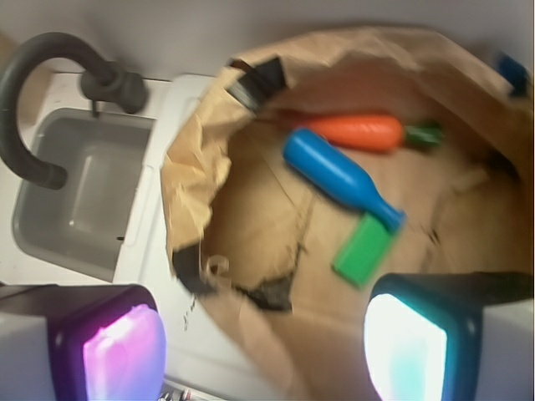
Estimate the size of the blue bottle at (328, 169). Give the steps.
True span ≈ 11.3 cm
Edge pixels: (288, 138), (401, 224)
Apparent span = √((401 - 288)² + (224 - 138)²) = 142 px
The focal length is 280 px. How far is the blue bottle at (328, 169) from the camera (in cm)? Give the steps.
Depth = focal length × true span / apparent span = 280 × 11.3 / 142 = 22.3 cm
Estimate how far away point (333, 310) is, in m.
0.23
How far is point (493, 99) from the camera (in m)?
0.16
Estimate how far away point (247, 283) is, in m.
0.24
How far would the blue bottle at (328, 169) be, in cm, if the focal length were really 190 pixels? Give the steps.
Depth = focal length × true span / apparent span = 190 × 11.3 / 142 = 15.1 cm
